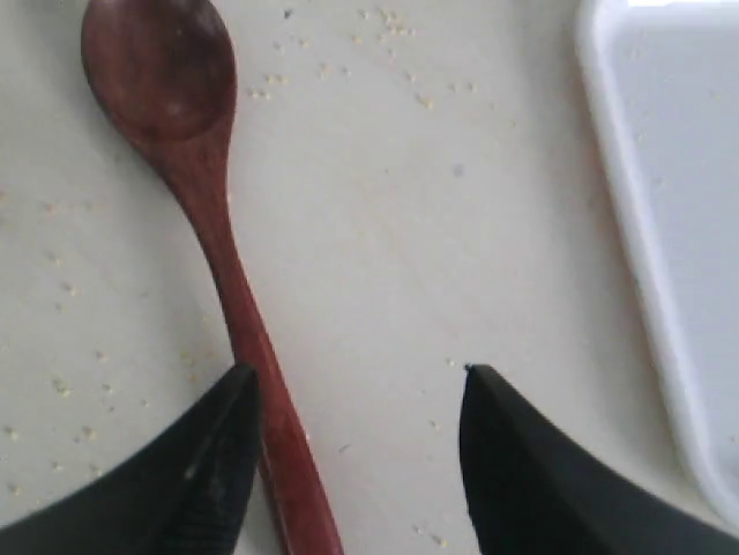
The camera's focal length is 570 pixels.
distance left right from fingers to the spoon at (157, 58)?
The lateral move that lines the hand up with the spoon at (157, 58) is 58 mm to the left.
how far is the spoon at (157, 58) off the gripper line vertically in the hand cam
On the wrist cam picture, the spoon at (157, 58) is away from where the fingers aim, vertically, by 67 mm up.
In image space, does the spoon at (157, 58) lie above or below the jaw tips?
In the picture, the spoon at (157, 58) is above the jaw tips.
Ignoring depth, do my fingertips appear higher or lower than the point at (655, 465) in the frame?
The fingertips are higher in the frame.
